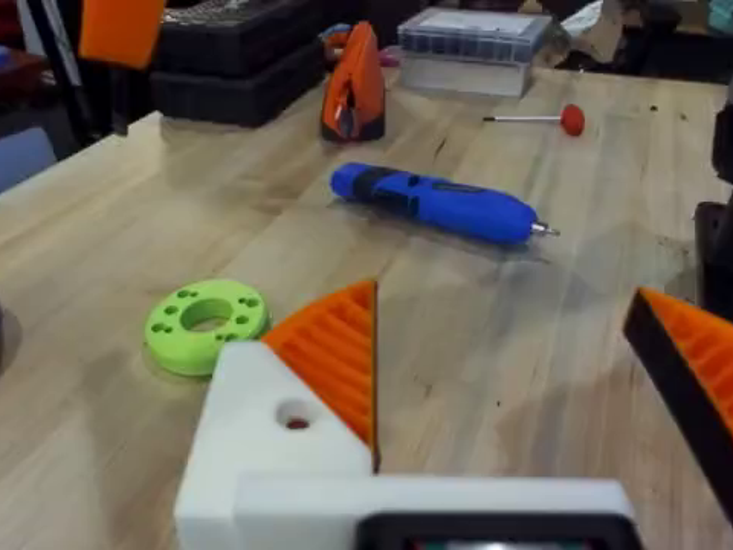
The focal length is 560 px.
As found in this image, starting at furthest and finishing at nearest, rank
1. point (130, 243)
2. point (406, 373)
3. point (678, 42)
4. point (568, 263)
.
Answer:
point (678, 42) > point (130, 243) > point (568, 263) > point (406, 373)

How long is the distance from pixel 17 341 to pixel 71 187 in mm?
255

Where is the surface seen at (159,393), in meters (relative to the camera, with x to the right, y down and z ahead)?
(-0.140, 0.080, 0.376)

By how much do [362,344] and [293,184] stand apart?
0.47 metres

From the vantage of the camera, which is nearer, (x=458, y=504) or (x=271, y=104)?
(x=458, y=504)

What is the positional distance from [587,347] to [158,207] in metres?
0.43

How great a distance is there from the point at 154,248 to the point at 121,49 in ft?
1.24

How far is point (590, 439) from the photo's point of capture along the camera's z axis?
337mm

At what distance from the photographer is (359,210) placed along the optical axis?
1.845 ft

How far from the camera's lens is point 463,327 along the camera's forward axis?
420mm

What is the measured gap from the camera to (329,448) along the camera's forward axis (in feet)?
0.40

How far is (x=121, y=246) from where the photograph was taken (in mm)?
521

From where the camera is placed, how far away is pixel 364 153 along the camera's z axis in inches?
26.24

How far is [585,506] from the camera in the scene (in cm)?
9.8

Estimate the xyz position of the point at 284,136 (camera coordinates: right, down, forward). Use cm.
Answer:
(-10.4, -17.6, 70.9)

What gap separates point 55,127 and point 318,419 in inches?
117.77

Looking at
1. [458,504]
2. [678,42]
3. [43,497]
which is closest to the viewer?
[458,504]

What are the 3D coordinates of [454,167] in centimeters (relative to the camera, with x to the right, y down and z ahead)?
(10.0, -12.2, 63.1)

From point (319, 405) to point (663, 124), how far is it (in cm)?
72.7

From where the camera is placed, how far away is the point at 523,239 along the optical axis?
1.572ft

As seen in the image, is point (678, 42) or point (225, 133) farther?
point (678, 42)

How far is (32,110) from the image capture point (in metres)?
2.82

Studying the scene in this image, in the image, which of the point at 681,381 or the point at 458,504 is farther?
the point at 681,381
